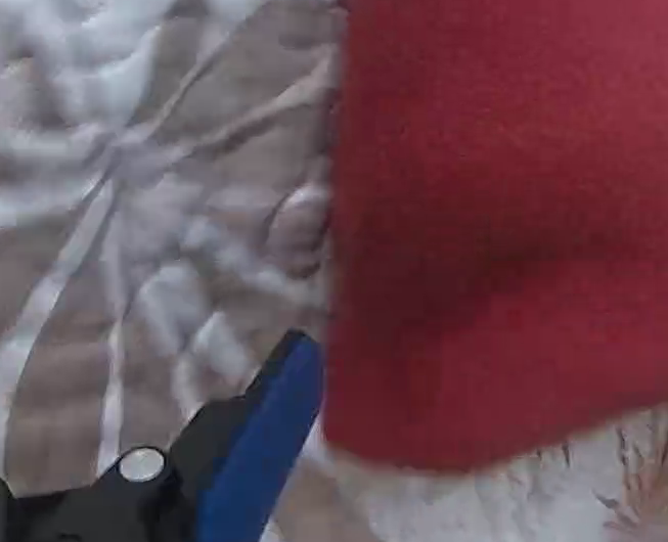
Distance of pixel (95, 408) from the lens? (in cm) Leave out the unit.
15.0

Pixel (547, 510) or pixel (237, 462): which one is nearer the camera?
pixel (237, 462)

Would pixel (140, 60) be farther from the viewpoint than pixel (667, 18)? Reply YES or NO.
NO

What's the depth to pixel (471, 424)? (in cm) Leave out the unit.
16.7

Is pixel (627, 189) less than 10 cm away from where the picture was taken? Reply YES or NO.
NO

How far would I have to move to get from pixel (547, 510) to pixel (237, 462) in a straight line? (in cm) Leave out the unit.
15.5

